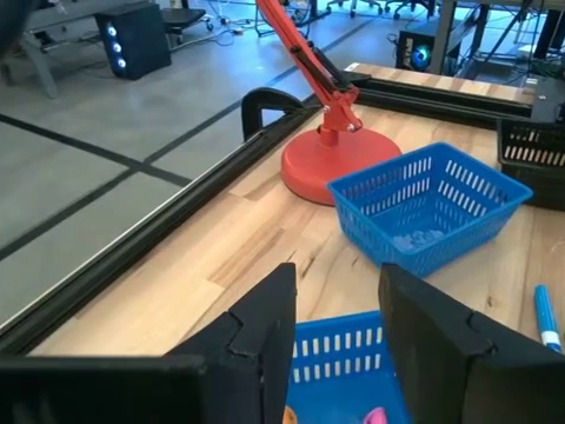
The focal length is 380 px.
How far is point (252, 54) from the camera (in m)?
3.47
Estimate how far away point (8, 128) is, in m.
2.48
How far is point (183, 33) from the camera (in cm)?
388.5
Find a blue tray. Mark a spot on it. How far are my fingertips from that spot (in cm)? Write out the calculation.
Where the fingertips would meet: at (340, 282), depth ≈ 11.0 cm
Blue tray: at (429, 204), depth ≈ 41.3 cm
Ahead = object depth - fingertip depth = 41.3 - 11.0 = 30.3 cm
Right of the fingertips ≈ 12.4 cm
Down from the fingertips ≈ -3.1 cm
Straight-line distance = √(ahead² + right² + down²) = √(30.3² + 12.4² + (-3.1)²) = 32.9 cm
